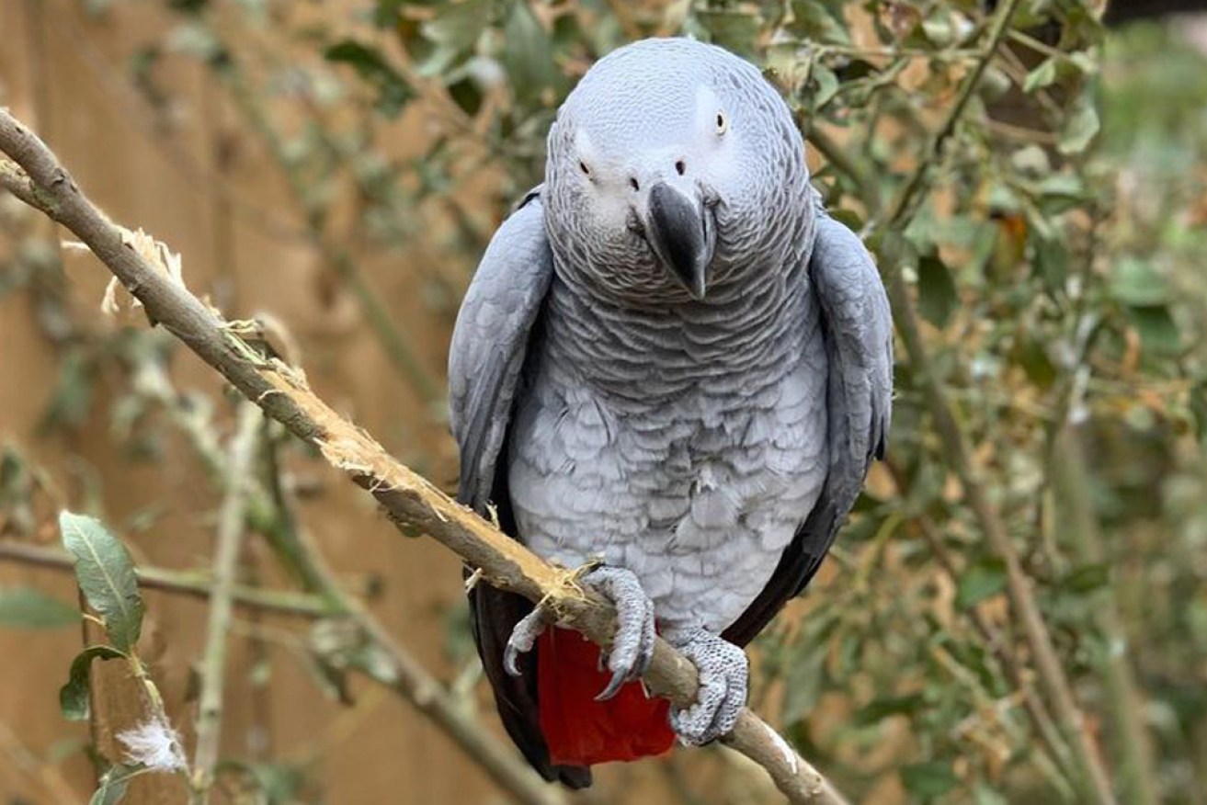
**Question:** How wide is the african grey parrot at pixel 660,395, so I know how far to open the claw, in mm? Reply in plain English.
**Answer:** The estimated width of the african grey parrot at pixel 660,395 is 153 millimeters.

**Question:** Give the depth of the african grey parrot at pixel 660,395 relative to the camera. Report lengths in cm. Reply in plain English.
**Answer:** The african grey parrot at pixel 660,395 appears at a camera distance of 77.8 centimeters.

